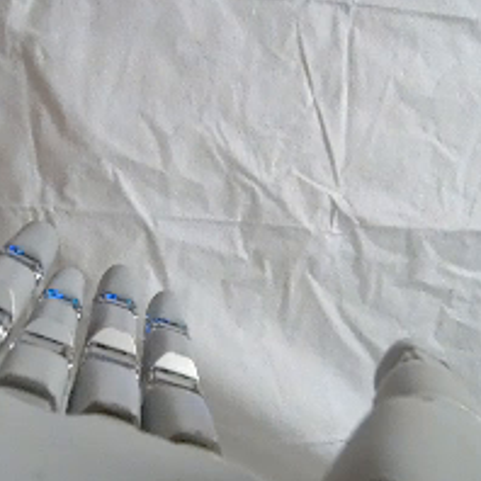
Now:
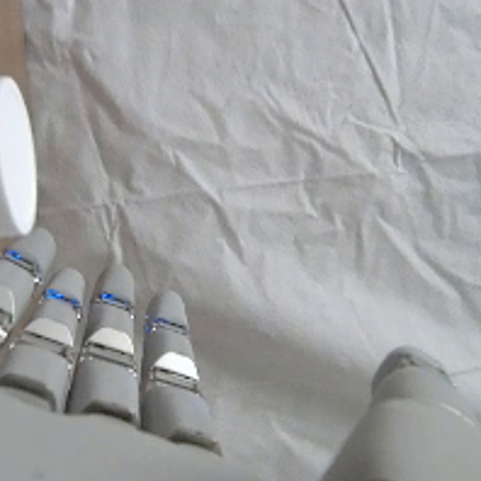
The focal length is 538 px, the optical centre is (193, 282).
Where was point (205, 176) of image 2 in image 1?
[141, 199]
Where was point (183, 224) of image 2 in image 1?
[111, 244]
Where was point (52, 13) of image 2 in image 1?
[9, 1]
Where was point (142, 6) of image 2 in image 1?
[104, 15]
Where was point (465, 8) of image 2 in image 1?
[417, 88]
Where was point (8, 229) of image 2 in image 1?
out of view
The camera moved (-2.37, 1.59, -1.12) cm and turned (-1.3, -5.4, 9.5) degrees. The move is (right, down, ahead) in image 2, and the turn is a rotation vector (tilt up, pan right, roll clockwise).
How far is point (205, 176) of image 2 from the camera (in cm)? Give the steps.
In image 1: (141, 199)
Lens distortion: small, but non-square pixels can throw off triangulation
Estimated depth ≈ 51.3 cm
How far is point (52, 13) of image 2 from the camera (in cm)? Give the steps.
In image 1: (9, 1)
Lens distortion: small, but non-square pixels can throw off triangulation
Estimated depth ≈ 49.9 cm
